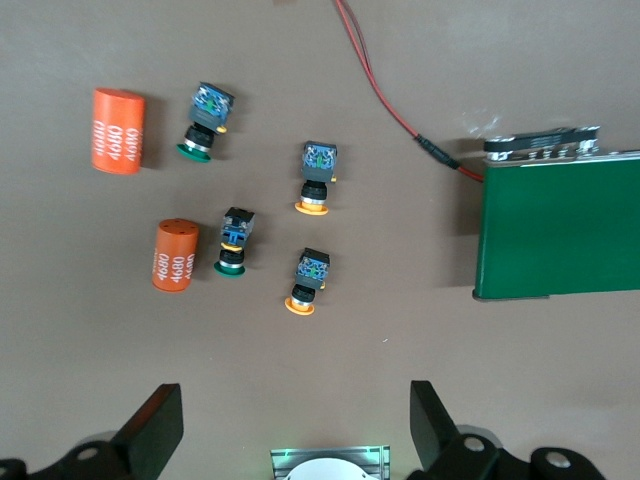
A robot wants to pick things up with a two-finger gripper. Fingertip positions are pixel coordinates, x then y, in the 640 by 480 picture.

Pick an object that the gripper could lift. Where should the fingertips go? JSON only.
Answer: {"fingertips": [[293, 172], [340, 179]]}

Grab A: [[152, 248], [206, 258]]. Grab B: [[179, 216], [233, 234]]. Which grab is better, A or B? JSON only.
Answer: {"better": "A", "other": "slips"}

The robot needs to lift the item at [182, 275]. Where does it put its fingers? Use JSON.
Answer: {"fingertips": [[153, 247], [205, 258]]}

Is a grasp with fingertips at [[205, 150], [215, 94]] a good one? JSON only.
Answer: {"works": false, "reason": "too_narrow"}

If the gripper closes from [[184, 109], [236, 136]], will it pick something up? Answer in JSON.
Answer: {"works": true}

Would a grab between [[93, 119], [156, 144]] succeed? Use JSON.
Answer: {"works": true}

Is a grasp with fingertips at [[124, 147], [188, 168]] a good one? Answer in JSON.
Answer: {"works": false, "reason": "finger_hits_object"}

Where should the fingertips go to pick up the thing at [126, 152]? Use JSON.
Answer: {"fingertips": [[91, 124], [158, 141]]}

